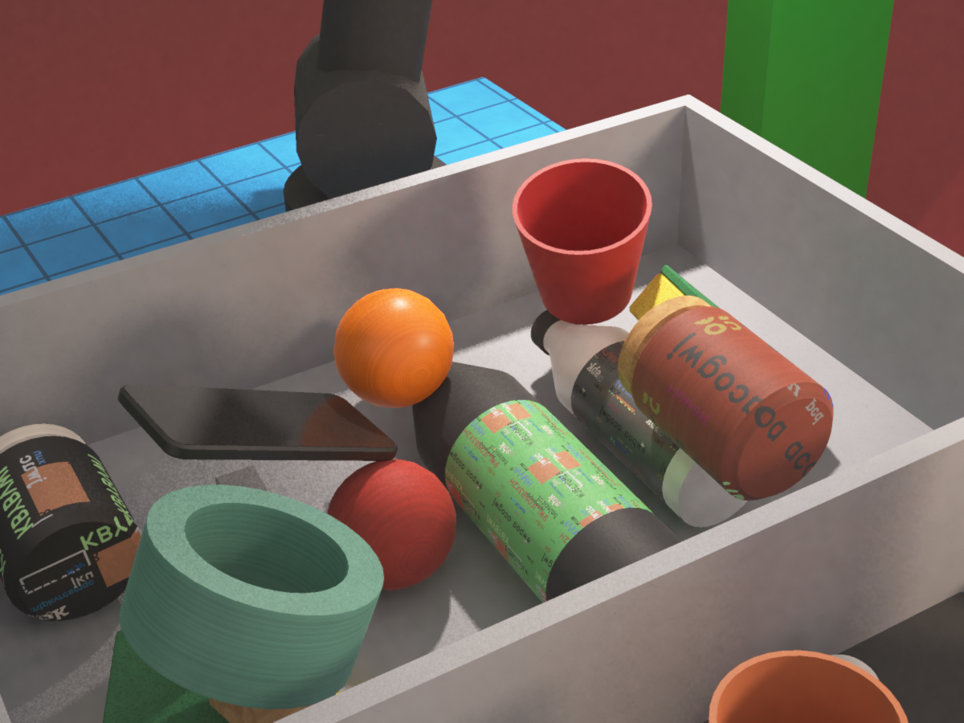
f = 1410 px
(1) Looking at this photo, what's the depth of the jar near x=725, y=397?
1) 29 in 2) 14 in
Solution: 1) 29 in
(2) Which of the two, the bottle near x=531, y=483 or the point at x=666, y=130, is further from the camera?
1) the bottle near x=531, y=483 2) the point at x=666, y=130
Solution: 2) the point at x=666, y=130
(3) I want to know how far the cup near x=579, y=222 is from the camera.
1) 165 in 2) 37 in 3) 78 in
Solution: 2) 37 in
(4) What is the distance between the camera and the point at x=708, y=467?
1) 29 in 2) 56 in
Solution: 1) 29 in
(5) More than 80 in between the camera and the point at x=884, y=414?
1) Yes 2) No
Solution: 2) No
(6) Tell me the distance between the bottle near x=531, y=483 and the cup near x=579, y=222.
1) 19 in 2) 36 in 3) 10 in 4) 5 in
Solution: 3) 10 in
